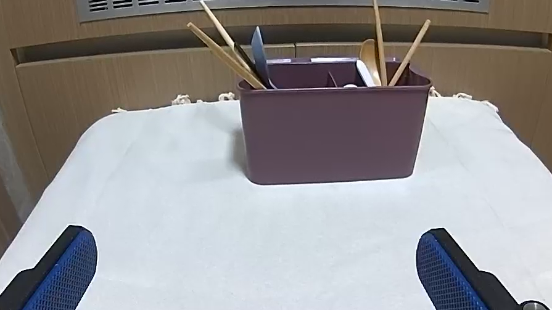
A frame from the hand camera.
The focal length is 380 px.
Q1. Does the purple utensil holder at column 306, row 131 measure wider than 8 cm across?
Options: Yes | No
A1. Yes

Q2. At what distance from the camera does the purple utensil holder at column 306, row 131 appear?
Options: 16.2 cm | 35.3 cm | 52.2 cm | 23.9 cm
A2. 35.3 cm

